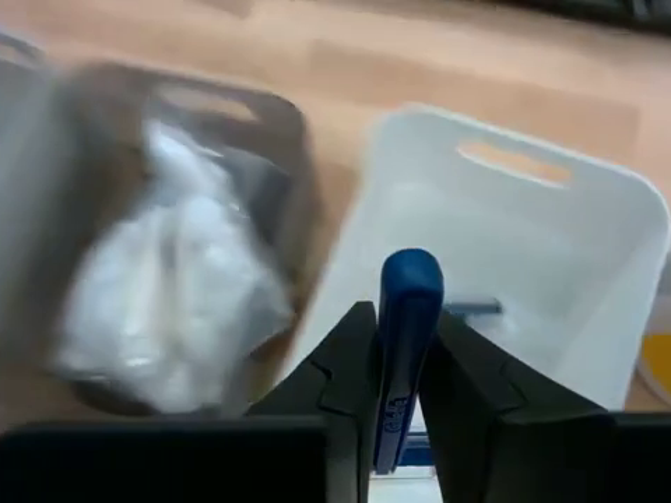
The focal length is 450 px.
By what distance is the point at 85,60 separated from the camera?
1.150 ft

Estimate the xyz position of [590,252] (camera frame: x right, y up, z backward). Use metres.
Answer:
(0.131, 0.000, -0.227)

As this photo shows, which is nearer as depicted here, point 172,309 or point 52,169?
point 172,309

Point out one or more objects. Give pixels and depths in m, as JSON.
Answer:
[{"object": "thin blue stick", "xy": [407, 285], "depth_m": 0.072}]

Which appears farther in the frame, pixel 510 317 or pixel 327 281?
pixel 510 317

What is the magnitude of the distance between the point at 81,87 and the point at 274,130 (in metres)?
0.111

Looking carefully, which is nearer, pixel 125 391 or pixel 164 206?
pixel 164 206

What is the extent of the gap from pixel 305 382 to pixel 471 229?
0.732 ft

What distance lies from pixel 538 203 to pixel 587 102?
0.336 ft

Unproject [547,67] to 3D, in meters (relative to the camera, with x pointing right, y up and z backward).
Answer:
(0.141, 0.122, -0.295)

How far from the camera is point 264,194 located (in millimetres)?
214

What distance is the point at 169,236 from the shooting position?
22.5 cm

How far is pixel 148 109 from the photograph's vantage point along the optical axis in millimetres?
261

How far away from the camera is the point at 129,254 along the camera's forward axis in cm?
23.4

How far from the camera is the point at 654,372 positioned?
0.225 meters

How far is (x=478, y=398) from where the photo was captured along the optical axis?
0.207 ft

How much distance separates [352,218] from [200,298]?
83 millimetres

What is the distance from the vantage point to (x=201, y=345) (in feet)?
0.712
